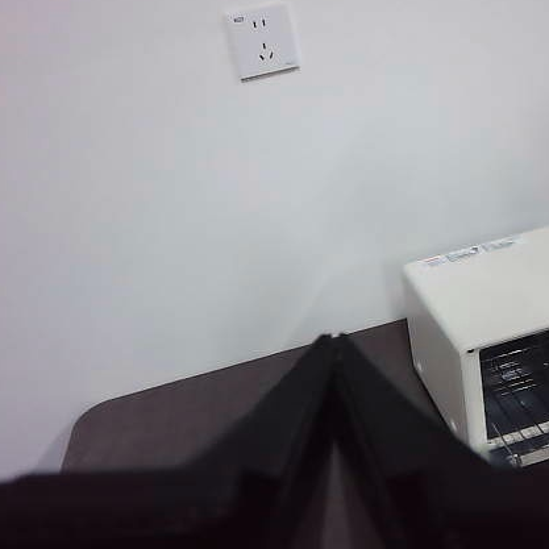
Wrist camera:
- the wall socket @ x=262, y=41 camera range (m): 0.831
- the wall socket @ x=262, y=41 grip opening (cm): 8.6
